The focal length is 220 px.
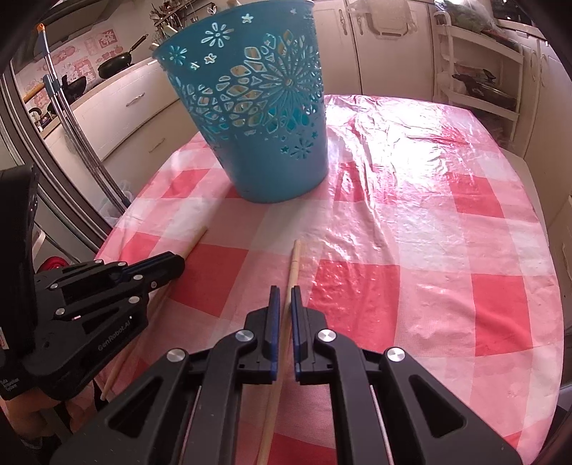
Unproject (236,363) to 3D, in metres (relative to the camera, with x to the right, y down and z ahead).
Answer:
(-0.016, 0.041, 0.064)

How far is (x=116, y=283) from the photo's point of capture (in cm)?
11.7

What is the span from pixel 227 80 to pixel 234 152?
0.189 ft

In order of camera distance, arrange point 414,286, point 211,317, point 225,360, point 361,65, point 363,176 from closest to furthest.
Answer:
point 225,360, point 414,286, point 211,317, point 363,176, point 361,65

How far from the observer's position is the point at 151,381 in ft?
0.16

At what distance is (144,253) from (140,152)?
3.791 ft

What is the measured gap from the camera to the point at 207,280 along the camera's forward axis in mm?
158

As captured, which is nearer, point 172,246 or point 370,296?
point 370,296

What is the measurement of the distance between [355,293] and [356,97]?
34.5 centimetres

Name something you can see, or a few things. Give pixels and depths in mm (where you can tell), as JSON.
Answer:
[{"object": "tall teal cut-out basket", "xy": [257, 107], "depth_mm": 119}, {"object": "white shelf rack", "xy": [479, 72]}]

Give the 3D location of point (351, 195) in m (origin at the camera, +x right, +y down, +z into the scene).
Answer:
(0.055, -0.037, 0.177)

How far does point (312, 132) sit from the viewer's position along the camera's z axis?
0.15m

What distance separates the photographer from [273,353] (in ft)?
0.24

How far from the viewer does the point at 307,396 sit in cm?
9.4

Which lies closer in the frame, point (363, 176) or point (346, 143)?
point (363, 176)

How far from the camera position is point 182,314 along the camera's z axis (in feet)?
0.47

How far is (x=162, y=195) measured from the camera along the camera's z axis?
255mm
